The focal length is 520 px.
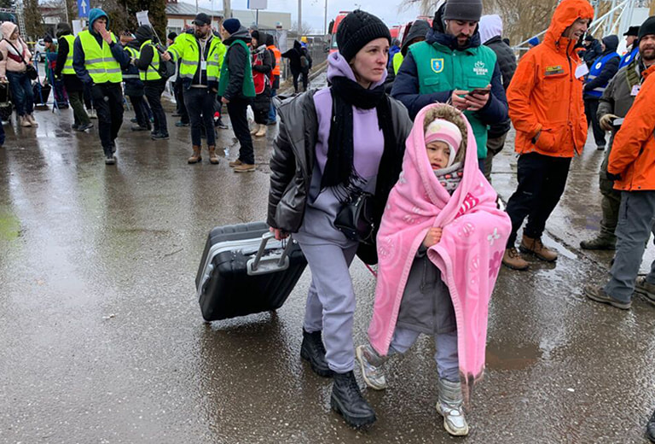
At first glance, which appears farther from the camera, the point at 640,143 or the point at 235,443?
the point at 640,143

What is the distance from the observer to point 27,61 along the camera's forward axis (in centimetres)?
966

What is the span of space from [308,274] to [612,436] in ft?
7.76

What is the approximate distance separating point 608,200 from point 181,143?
6.89 metres

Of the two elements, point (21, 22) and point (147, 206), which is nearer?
point (147, 206)

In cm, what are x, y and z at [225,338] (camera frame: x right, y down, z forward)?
(-63, 72, 322)

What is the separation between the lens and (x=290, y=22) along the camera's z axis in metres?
65.8

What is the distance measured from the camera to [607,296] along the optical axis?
3809mm

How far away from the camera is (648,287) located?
396cm

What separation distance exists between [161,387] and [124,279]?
1.46 m

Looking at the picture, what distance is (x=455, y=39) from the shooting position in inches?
129

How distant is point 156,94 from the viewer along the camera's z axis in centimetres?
918

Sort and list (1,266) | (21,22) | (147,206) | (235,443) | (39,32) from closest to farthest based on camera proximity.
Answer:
(235,443)
(1,266)
(147,206)
(21,22)
(39,32)

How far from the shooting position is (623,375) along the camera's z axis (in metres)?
3.00

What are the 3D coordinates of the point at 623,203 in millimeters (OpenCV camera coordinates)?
(2103, -130, 3701)

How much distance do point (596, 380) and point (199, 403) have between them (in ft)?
7.22

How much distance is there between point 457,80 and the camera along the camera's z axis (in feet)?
11.0

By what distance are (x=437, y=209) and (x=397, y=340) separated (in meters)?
0.72

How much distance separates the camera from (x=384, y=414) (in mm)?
2621

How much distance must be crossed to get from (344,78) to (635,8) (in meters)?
16.3

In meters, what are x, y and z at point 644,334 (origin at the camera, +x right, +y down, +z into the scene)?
(2.10, 0.74, 3.45)

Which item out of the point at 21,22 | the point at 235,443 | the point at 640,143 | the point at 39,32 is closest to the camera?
the point at 235,443

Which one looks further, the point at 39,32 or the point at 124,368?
the point at 39,32
